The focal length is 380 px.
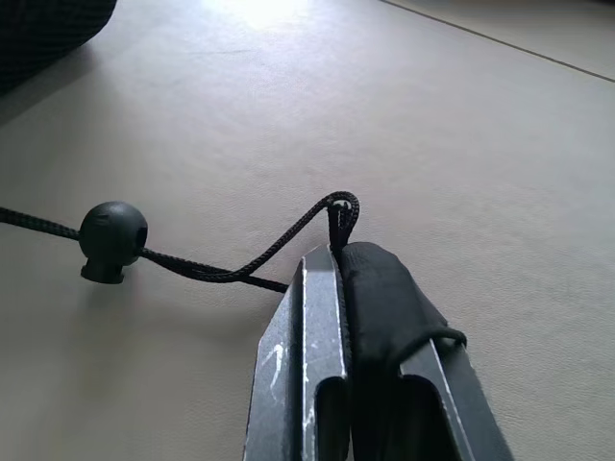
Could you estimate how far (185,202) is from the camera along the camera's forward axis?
0.408ft

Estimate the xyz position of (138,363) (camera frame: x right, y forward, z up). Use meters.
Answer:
(-0.041, 0.094, -0.033)

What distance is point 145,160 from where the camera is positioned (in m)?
0.137

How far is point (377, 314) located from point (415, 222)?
2.80 inches

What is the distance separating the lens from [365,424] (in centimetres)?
6.3

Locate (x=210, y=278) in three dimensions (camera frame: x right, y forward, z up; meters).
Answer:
(-0.025, 0.101, -0.012)

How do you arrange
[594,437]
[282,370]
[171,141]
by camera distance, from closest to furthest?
[282,370], [594,437], [171,141]

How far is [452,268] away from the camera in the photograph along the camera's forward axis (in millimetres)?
119

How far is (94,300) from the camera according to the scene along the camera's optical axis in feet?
0.337

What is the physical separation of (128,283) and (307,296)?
0.062 meters

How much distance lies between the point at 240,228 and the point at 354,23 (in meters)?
0.162

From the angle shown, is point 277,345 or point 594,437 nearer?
point 277,345

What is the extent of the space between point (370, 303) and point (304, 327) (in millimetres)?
13

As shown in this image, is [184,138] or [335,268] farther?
[184,138]

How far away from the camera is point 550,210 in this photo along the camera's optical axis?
13.8 cm

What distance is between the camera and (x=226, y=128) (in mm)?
152

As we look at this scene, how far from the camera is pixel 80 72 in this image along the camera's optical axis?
17.1 cm

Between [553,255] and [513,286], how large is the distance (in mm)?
22

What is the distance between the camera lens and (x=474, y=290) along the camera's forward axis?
114mm

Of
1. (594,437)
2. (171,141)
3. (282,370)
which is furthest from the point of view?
(171,141)

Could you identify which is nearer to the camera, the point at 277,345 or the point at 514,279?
the point at 277,345

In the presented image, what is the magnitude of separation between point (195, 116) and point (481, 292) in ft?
0.411

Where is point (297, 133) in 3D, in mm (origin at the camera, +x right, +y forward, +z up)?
(-2, 154, 40)
